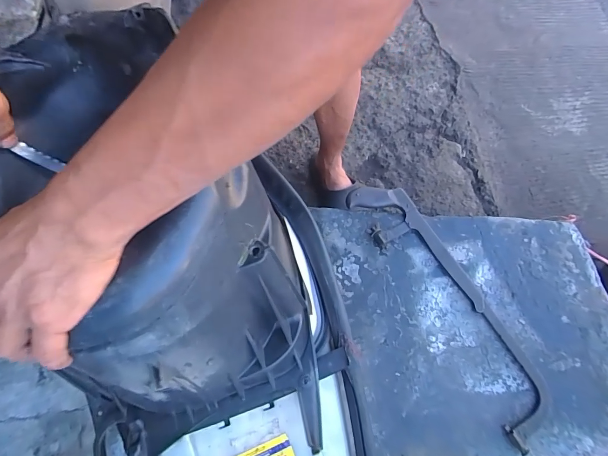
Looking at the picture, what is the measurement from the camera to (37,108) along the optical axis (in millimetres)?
354

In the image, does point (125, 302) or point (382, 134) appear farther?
point (382, 134)

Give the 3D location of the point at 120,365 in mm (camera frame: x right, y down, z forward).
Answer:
(-161, 121, 304)

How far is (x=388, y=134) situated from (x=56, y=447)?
3.364 feet

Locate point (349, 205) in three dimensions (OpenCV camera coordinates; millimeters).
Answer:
(85, -42, 607)

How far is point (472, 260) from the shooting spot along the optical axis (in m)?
0.571

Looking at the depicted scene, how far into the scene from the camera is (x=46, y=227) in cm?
22.6

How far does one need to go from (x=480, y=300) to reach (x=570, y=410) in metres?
0.192

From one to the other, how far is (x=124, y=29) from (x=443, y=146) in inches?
36.97

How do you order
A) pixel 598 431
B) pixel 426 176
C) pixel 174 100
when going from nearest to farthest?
1. pixel 174 100
2. pixel 598 431
3. pixel 426 176

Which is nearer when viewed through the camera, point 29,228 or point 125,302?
point 29,228

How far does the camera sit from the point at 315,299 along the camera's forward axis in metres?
0.452

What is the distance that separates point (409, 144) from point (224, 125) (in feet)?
3.150

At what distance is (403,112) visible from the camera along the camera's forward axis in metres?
1.074

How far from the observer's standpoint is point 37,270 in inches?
9.24

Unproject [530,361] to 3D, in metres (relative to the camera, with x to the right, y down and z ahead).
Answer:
(0.353, 0.207, 0.505)

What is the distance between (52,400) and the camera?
1.659 ft

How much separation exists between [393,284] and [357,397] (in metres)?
0.207

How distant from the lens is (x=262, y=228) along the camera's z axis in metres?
0.355

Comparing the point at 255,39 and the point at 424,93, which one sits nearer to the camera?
the point at 255,39

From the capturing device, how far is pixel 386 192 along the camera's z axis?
23.95 inches

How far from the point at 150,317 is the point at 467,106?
4.014 ft

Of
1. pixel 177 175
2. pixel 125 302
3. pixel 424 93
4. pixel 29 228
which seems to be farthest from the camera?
pixel 424 93
